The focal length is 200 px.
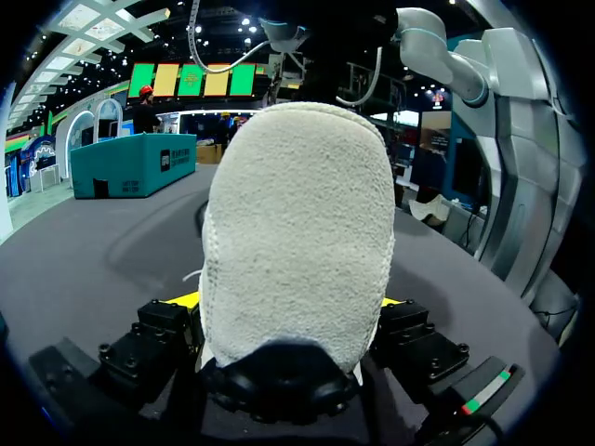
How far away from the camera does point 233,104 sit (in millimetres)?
4356

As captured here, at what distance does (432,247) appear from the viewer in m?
0.26

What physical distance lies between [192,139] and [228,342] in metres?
0.71

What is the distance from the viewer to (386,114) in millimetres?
2375

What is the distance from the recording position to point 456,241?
2.733ft

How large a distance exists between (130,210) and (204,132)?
4935 millimetres

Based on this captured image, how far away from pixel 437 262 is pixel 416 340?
0.748 ft

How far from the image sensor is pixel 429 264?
0.691 feet

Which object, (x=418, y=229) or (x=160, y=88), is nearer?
(x=418, y=229)

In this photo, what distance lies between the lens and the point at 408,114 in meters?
3.02

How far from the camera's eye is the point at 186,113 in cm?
406.5

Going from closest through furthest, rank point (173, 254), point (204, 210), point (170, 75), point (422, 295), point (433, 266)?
1. point (422, 295)
2. point (173, 254)
3. point (433, 266)
4. point (204, 210)
5. point (170, 75)

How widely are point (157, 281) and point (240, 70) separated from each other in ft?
18.95

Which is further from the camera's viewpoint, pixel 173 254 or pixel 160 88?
pixel 160 88

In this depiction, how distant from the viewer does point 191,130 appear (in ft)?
13.70

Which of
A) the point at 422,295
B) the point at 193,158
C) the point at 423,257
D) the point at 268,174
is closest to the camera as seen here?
the point at 268,174

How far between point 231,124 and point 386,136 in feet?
11.87

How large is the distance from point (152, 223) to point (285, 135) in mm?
280

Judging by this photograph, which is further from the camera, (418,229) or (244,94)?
(244,94)

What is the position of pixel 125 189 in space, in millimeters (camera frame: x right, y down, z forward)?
(-373, -75, 321)

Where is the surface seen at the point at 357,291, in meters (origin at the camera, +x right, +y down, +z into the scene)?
(0.019, 0.019, 0.051)

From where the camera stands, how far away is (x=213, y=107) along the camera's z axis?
13.981ft

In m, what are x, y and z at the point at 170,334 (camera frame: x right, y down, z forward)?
(-0.044, 0.041, 0.053)
